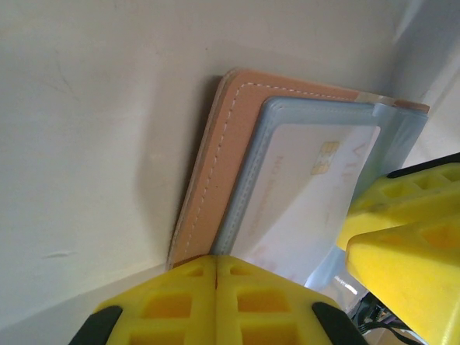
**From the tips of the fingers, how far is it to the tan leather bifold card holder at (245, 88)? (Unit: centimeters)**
5.7 cm

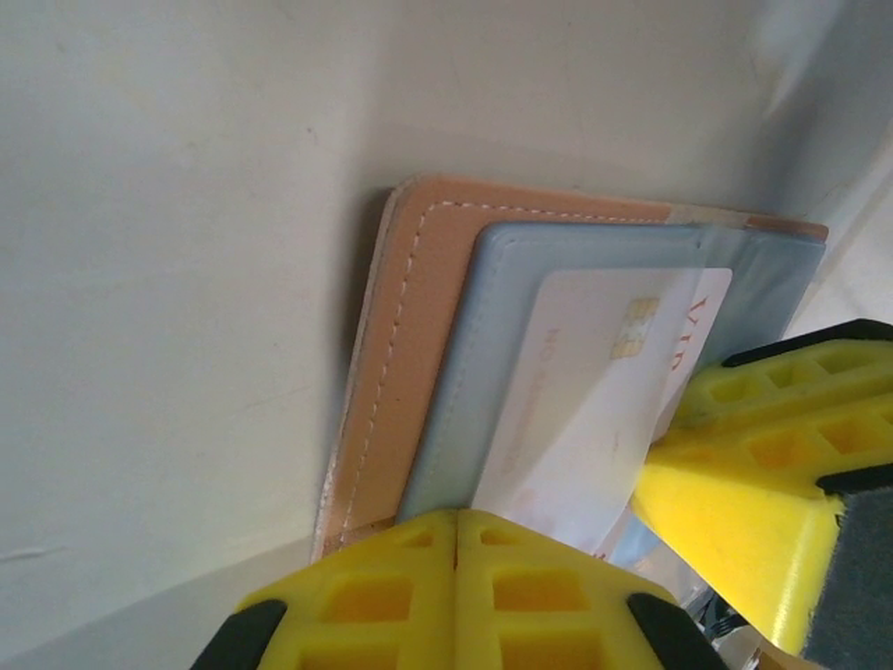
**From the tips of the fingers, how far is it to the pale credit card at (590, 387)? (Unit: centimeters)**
3.5 cm

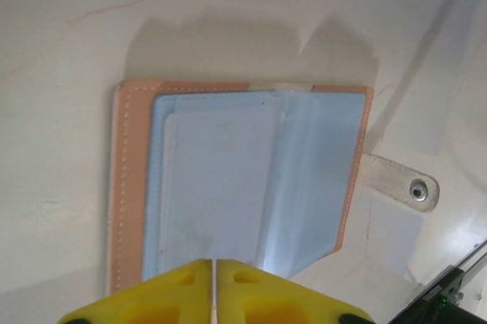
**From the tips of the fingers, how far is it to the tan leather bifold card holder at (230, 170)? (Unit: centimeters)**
6.1 cm

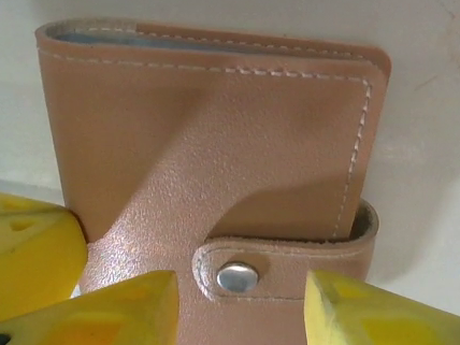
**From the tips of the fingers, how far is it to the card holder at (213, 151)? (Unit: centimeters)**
3.2 cm

